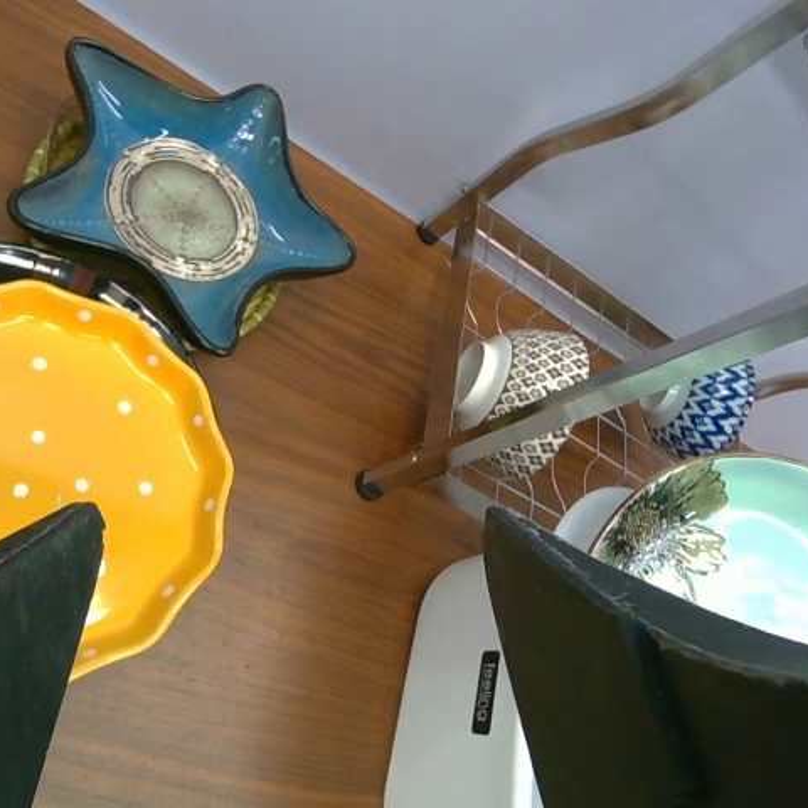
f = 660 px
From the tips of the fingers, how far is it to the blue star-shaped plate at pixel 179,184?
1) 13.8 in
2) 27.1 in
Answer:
1
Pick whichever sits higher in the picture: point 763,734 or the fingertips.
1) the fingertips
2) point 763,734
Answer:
1
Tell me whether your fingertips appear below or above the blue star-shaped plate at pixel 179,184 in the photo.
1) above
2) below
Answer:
2
